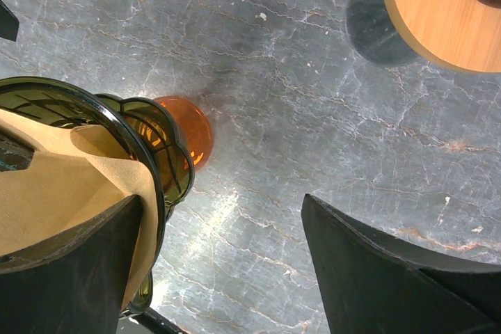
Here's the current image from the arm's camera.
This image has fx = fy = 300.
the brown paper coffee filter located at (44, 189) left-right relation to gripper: left
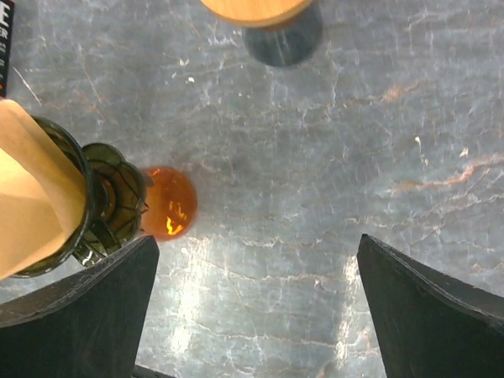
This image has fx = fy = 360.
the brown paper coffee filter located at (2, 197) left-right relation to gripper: left
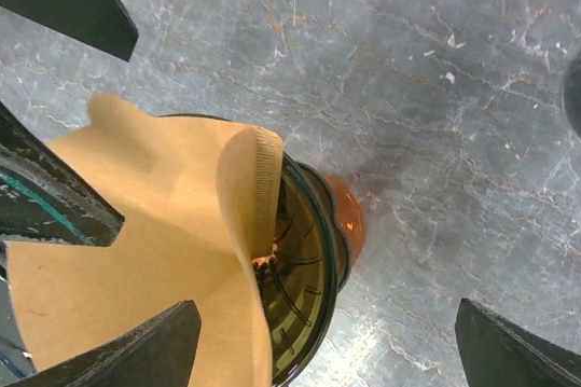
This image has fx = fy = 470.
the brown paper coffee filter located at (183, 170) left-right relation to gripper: left
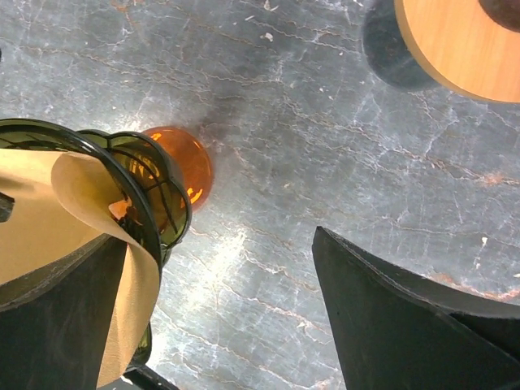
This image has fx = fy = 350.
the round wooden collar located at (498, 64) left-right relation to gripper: right
